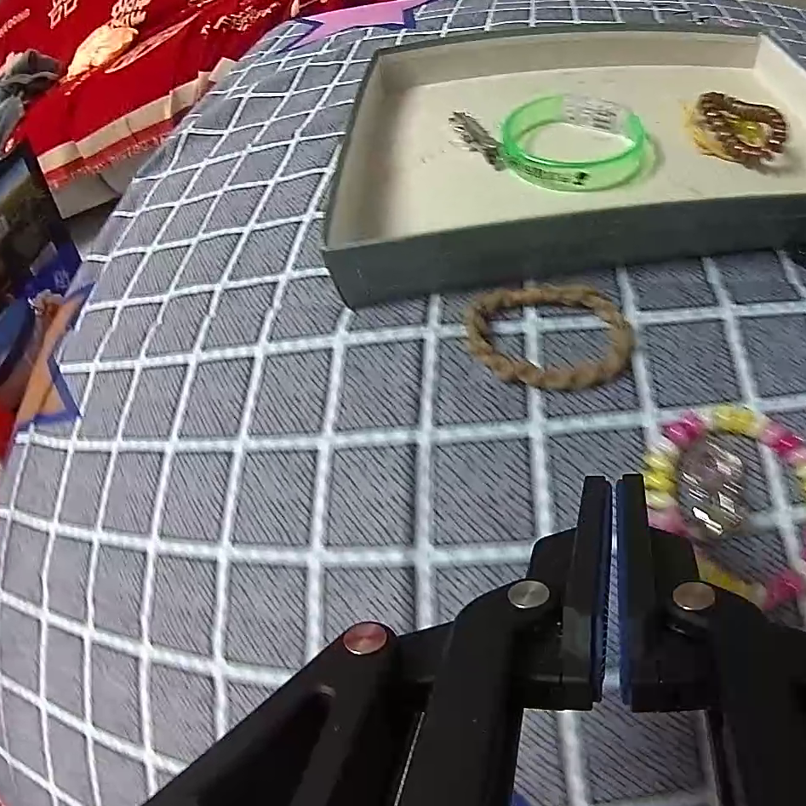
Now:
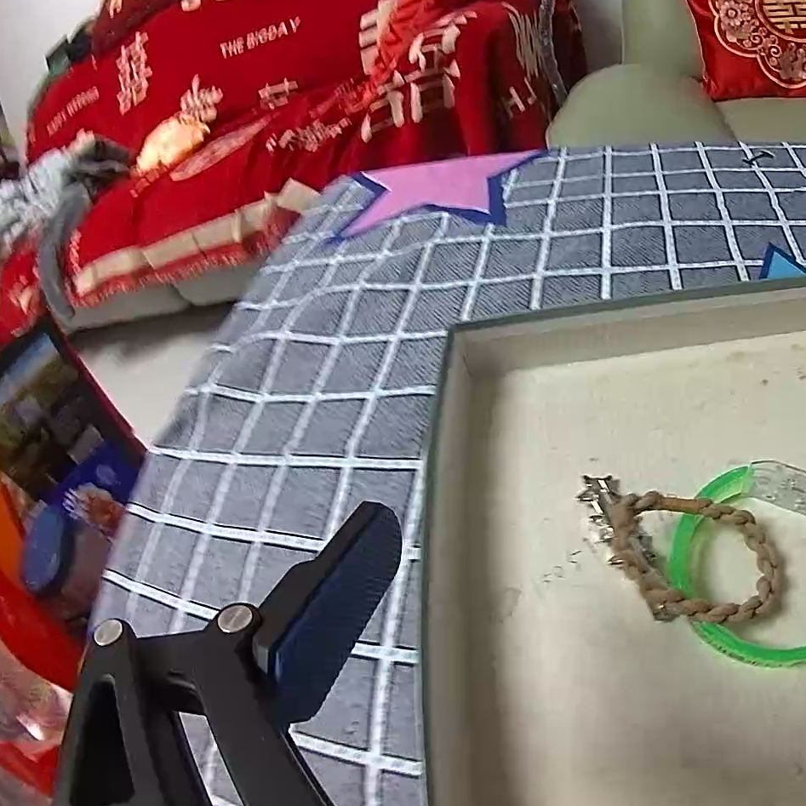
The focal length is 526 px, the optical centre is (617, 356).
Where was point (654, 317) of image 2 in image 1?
[510, 47]
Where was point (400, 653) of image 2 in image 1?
[318, 214]
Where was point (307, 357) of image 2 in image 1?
[265, 104]
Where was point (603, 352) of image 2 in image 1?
[475, 70]
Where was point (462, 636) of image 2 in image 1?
[364, 186]
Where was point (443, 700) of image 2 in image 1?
[347, 194]
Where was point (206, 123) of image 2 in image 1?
[135, 27]
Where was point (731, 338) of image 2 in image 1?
[563, 64]
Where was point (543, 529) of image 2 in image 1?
[424, 142]
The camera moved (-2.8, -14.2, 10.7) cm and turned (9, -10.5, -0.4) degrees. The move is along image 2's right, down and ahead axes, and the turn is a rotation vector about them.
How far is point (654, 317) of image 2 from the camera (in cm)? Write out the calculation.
Match in image 1: (510, 47)
Lens distortion: too large to triangulate
Depth ≈ 23.6 cm
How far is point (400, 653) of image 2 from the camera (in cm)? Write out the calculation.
Match in image 1: (318, 214)
Lens distortion: too large to triangulate
Depth ≈ 15.6 cm
